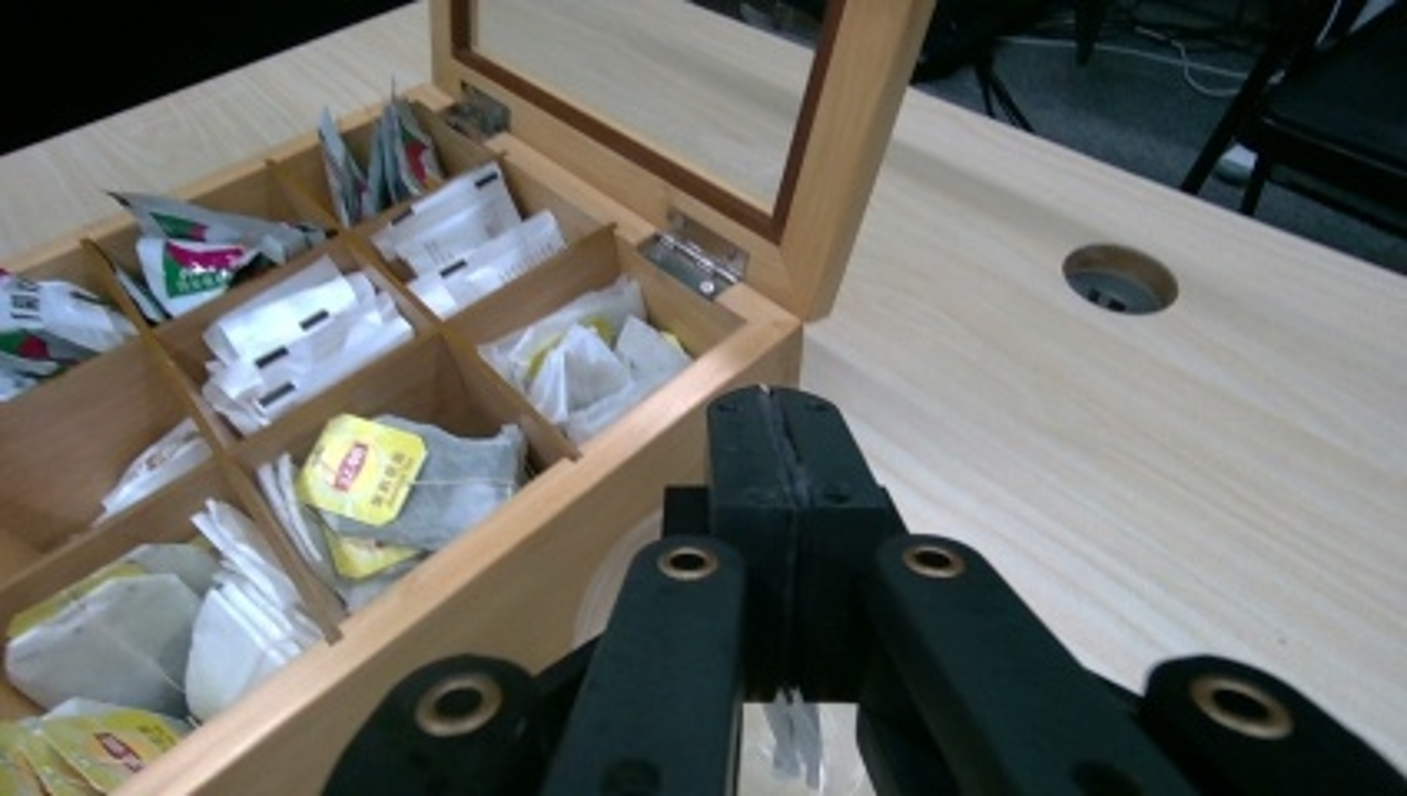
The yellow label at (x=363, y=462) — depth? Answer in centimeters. 20.8 cm.
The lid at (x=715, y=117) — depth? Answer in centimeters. 43.7 cm.
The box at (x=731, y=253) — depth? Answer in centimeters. 23.4 cm.
